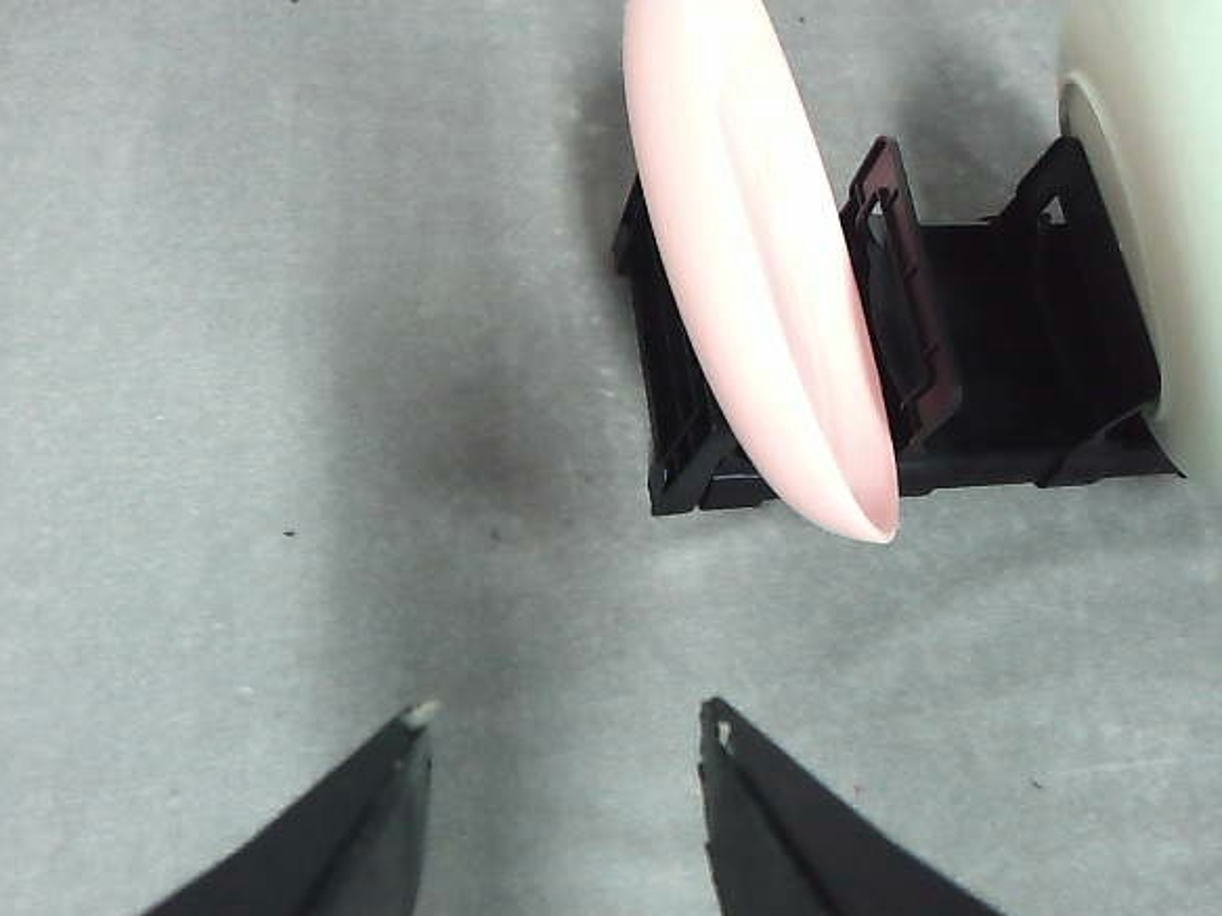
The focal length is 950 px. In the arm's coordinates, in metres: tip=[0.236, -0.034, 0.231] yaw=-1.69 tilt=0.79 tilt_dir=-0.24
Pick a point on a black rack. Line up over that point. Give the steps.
Black rack: pixel (1019, 376)
Going straight down, the gripper lands at: (497, 856)
Offset right in the picture ≈ 0.203 m
Offset up in the picture ≈ 0.179 m
Picture right, in the arm's axes = (cos(yaw), sin(yaw)) = (cos(-1.69), sin(-1.69)) = (-0.119, -0.993)
Picture up, in the arm's axes = (-sin(yaw), cos(yaw)) = (0.993, -0.119)
Move = offset right × picture right + offset up × picture up = 0.203 × (-0.119, -0.993) + 0.179 × (0.993, -0.119) = (0.154, -0.223) m
Goal = tip + move = (0.236, -0.034) + (0.154, -0.223) = (0.390, -0.257) m
Distance to move = √(0.154² + (-0.223)²) = 0.271 m
Already lined up (within 0.02 m)? 0.271 ≥ 0.02, so no
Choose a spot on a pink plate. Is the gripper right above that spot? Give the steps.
Pink plate: pixel (764, 365)
Going straight down, the gripper lands at: (497, 856)
Offset right in the picture ≈ 0.055 m
Offset up in the picture ≈ 0.100 m
Picture right, in the arm's axes = (cos(yaw), sin(yaw)) = (cos(-1.69), sin(-1.69)) = (-0.119, -0.993)
Picture up, in the arm's axes = (-sin(yaw), cos(yaw)) = (0.993, -0.119)
Move = offset right × picture right + offset up × picture up = 0.055 × (-0.119, -0.993) + 0.100 × (0.993, -0.119) = (0.093, -0.067) m
Goal = tip + move = (0.236, -0.034) + (0.093, -0.067) = (0.329, -0.101) m
Distance to move = √(0.093² + (-0.067)²) = 0.115 m
Lined up (within 0.02 m)? 0.115 ≥ 0.02, so no
